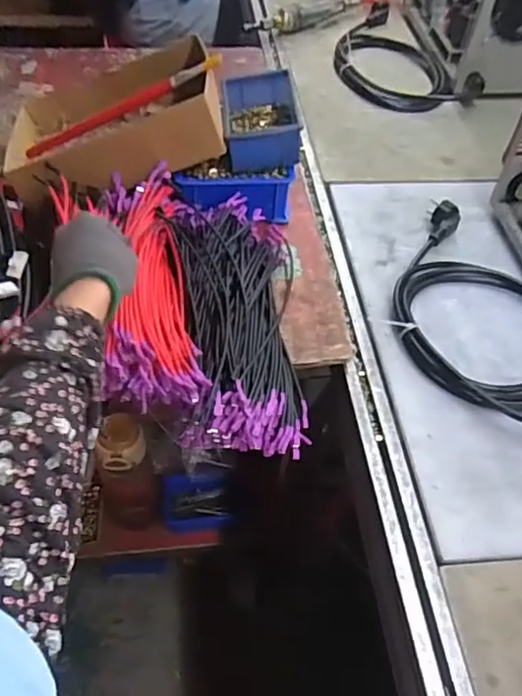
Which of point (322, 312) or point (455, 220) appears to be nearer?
point (322, 312)

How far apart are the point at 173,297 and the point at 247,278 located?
8.4 cm

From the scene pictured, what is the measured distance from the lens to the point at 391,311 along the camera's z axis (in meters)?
0.754

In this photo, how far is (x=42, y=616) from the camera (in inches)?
11.82

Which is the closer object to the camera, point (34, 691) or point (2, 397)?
point (34, 691)

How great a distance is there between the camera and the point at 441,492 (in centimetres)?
59.0

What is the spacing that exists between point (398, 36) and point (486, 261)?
0.693 meters

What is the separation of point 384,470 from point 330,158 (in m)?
0.561

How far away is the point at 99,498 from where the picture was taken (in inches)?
40.41

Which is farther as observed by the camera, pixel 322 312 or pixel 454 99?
pixel 454 99

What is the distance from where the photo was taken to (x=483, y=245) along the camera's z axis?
84.6 centimetres

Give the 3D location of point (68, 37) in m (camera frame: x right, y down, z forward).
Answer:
(-0.746, -1.179, 2.496)

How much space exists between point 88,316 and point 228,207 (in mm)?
347

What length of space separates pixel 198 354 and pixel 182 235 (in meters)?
0.183

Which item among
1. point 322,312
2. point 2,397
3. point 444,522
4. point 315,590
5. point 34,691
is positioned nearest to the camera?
point 34,691

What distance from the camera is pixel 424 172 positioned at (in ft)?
3.104

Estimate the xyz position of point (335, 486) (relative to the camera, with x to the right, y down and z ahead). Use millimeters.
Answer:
(137, 254, 1074)

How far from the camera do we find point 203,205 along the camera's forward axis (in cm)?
77.6

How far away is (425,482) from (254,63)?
862mm

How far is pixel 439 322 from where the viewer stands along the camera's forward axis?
0.748 meters

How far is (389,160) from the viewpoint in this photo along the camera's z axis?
3.201 feet

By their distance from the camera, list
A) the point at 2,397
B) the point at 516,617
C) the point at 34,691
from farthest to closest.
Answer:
1. the point at 516,617
2. the point at 2,397
3. the point at 34,691

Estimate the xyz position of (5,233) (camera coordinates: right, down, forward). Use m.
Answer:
(-0.294, -0.128, 0.708)
